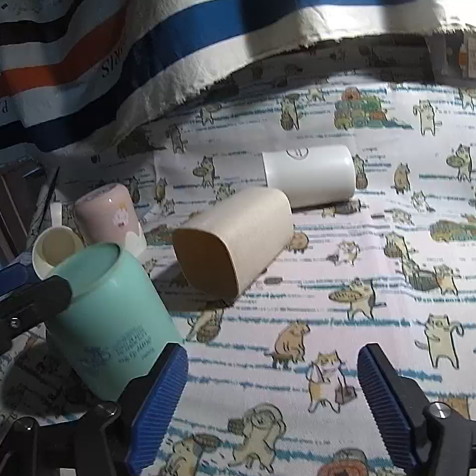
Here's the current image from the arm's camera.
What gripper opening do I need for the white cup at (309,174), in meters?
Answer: 0.076 metres
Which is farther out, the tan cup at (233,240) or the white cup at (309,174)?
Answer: The white cup
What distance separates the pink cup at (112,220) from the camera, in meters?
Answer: 0.335 metres
